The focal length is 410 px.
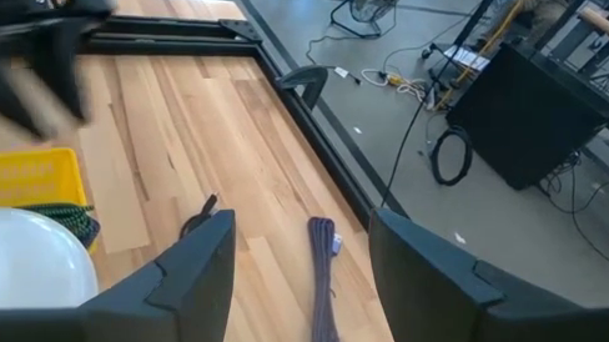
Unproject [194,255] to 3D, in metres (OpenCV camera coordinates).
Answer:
(-0.021, 0.016, 0.074)

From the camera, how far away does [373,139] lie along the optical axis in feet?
7.38

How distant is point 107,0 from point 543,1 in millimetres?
2891

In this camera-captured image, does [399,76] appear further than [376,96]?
Yes

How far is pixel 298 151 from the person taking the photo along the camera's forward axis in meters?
0.56

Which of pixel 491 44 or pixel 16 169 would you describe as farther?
pixel 491 44

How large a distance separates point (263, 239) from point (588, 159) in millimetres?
3145

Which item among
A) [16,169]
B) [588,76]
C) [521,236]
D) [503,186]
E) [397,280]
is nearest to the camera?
[397,280]

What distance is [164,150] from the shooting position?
46.8 cm

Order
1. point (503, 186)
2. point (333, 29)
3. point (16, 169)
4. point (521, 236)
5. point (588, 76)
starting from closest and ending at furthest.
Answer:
1. point (16, 169)
2. point (521, 236)
3. point (503, 186)
4. point (588, 76)
5. point (333, 29)

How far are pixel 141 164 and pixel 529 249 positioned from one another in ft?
7.04

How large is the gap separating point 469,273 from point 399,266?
0.060ft

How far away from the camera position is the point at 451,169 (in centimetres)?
228.3

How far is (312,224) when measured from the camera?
0.48m

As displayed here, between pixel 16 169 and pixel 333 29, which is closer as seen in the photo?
pixel 16 169

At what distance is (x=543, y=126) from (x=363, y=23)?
1614 millimetres

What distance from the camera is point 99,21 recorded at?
1.014 feet

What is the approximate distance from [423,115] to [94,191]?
246.4 cm

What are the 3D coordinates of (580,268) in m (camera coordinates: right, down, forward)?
(1.371, 0.486, 2.157)

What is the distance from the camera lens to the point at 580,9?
93.38 inches

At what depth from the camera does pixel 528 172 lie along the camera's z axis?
238.9cm

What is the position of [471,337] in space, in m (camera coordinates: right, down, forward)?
(0.026, 0.026, 0.066)

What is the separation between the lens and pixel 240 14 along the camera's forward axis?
756 millimetres
